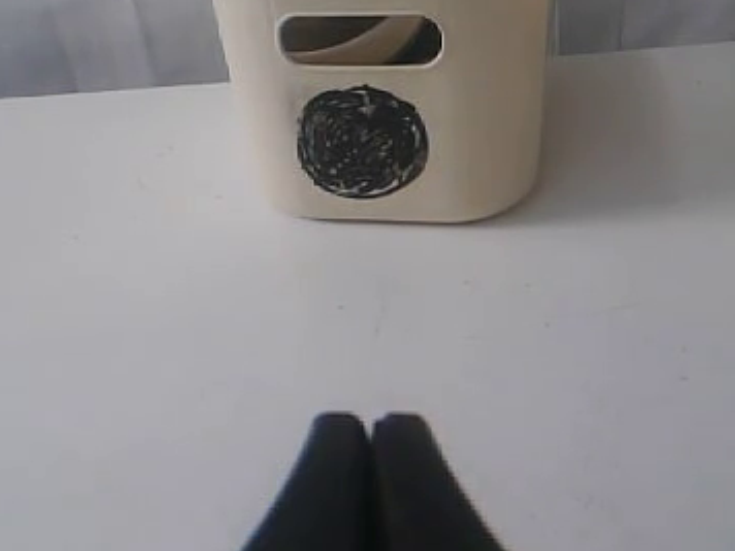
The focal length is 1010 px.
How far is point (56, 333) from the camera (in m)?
0.475
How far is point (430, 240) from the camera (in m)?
0.515
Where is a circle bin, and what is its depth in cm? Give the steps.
Location: (434, 139)
Edge pixels: (219, 25), (547, 37)
Size in pixels = sqrt((547 - 219)^2 + (37 - 25)^2) = 328 px
True size ≈ 15.8 cm
Distance from the camera = focal length * true size / size in pixels = 1010 * 15.8 / 328 = 48.7 cm
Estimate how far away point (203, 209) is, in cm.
56.8
